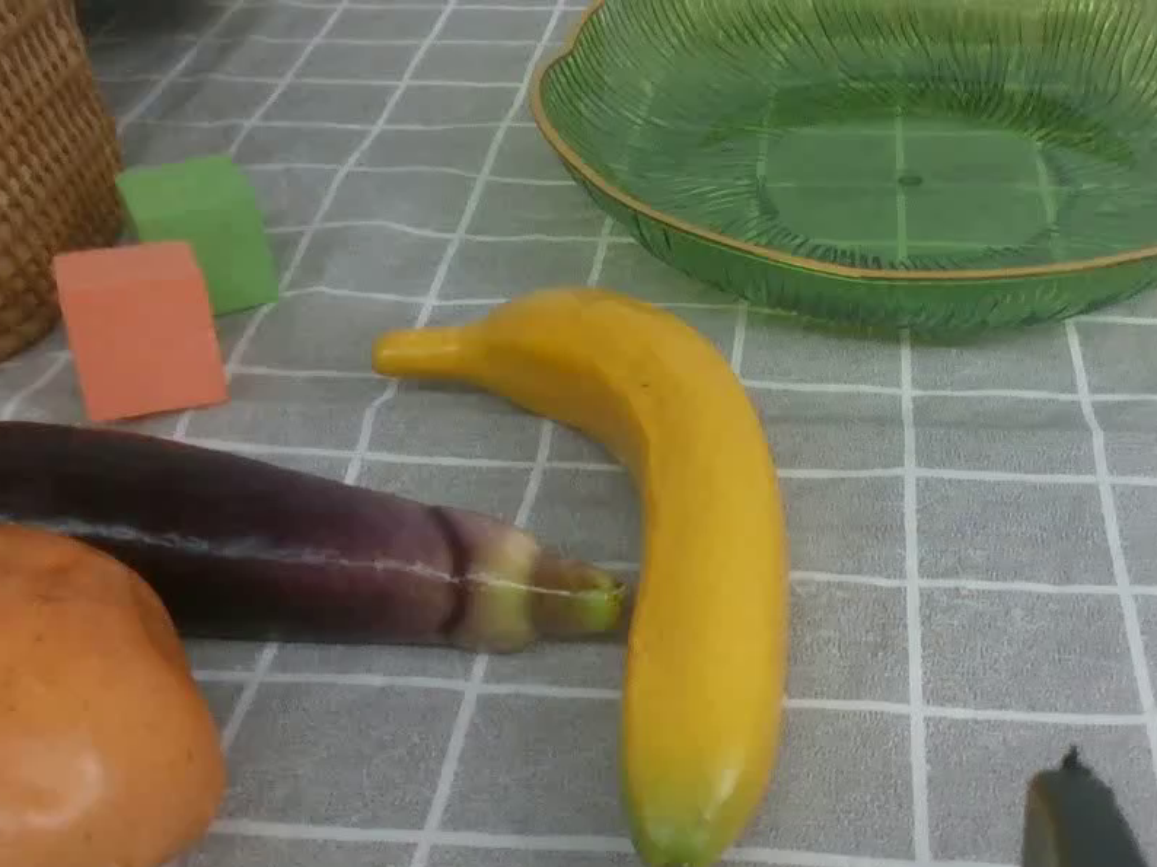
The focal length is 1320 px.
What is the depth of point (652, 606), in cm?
25.6
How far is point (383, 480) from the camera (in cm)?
34.7
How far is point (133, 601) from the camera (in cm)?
25.0
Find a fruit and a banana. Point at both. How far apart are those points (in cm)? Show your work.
Fruit: pixel (283, 555), depth ≈ 28.0 cm
Banana: pixel (593, 359), depth ≈ 32.6 cm
Difference across the image ≈ 7.8 cm
Depth difference = 32.6 - 28.0 = 4.6 cm
Straight-line distance = √(difference across the image² + depth difference²) = √(7.8² + 4.6²) = 9.1 cm
